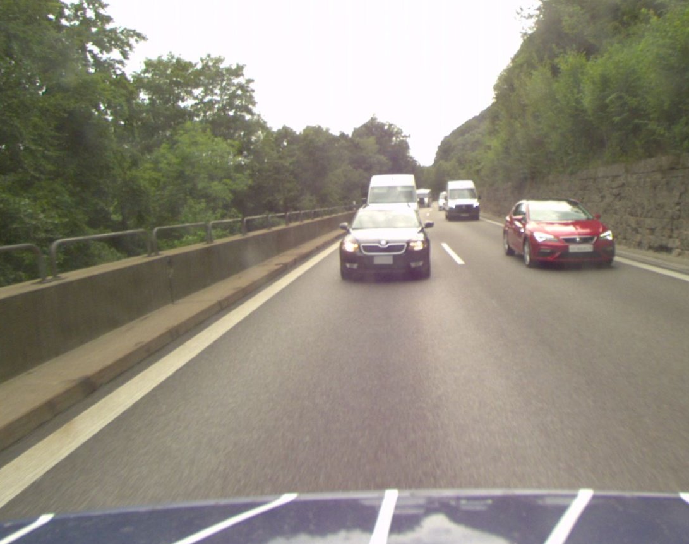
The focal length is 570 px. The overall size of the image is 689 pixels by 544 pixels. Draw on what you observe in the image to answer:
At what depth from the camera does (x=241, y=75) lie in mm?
42054

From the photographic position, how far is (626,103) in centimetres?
1497

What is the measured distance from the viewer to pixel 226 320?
337 inches

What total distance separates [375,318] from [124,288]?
3269 millimetres

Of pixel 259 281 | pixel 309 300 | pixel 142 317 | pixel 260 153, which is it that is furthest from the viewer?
pixel 260 153

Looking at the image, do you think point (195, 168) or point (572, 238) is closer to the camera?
point (572, 238)

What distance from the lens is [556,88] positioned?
21473mm

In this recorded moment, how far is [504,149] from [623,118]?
18573mm

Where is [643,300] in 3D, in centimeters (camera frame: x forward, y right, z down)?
(849, 457, 42)

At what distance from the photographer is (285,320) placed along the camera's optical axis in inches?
327

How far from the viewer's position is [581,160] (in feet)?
65.8

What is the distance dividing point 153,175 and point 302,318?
22252 mm

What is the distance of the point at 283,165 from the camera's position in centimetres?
4036

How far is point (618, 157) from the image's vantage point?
55.2 feet

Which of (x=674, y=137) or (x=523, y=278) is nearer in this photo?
(x=523, y=278)

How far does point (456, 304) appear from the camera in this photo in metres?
8.93

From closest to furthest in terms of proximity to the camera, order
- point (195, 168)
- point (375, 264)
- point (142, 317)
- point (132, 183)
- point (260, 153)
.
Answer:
point (142, 317), point (375, 264), point (132, 183), point (195, 168), point (260, 153)

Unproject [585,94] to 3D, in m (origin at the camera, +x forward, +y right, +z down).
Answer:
(19.38, 8.72, -6.34)

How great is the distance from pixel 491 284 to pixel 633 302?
276cm

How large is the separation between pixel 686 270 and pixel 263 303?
823cm

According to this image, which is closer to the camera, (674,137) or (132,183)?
(674,137)

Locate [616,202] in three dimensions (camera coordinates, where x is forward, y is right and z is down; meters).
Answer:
(15.89, 7.91, -1.99)

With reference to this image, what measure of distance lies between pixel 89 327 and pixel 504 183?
35122 mm
